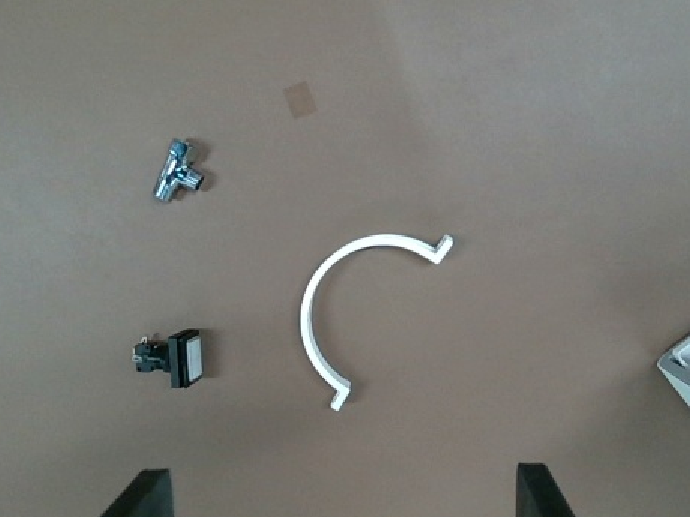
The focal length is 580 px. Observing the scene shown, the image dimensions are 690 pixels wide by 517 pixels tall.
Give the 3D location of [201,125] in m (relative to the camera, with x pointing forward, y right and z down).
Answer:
(0.555, -0.134, -0.125)

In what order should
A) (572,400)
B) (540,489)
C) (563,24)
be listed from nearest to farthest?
(540,489) → (563,24) → (572,400)

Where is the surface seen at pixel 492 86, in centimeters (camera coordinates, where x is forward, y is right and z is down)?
(53.4, 13.8, -16.1)

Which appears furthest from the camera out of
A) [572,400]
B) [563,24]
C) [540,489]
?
[572,400]

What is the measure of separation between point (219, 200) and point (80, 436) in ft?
0.915

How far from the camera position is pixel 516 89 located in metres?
0.533

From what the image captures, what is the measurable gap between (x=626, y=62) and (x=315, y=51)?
29.0 centimetres

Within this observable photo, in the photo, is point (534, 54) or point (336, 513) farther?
point (336, 513)

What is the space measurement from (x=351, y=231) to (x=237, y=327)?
0.478ft

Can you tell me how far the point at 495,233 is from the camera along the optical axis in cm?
54.9

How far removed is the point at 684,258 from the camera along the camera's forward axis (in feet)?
1.772

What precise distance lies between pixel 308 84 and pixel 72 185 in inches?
9.61

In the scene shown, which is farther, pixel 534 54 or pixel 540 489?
pixel 534 54

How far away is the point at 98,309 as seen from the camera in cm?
58.2

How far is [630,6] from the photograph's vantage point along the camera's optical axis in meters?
0.518

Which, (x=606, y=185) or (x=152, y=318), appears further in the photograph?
(x=152, y=318)

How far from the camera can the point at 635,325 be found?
1.806 feet

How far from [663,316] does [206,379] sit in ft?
1.490

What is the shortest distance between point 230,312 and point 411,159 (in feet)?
0.751

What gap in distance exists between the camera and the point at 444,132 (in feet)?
1.777

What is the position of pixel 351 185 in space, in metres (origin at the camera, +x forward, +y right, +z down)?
(0.552, 0.007, -0.070)

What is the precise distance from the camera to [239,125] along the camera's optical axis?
0.553 metres

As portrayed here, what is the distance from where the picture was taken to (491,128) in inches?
21.20
